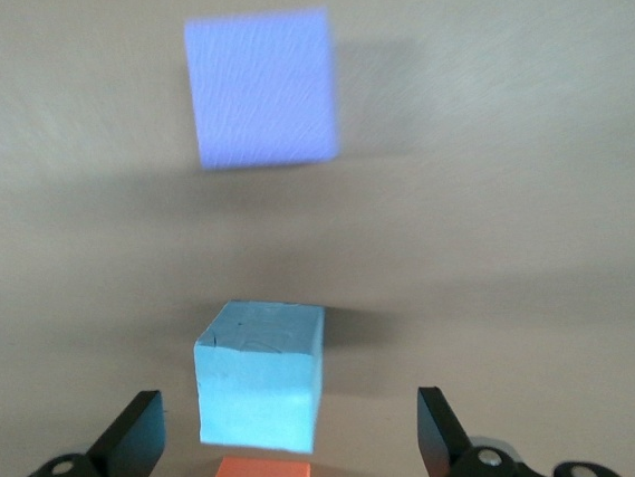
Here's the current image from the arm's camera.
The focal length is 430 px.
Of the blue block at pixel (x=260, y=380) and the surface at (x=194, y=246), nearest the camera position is the blue block at pixel (x=260, y=380).
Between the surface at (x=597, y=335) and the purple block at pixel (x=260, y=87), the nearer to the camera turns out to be the purple block at pixel (x=260, y=87).
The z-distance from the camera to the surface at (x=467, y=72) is twenty-three centimetres.
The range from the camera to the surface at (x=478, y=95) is twenty-three centimetres.
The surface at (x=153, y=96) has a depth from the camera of twenty-five centimetres.
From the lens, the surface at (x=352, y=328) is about twenty-seven centimetres away.
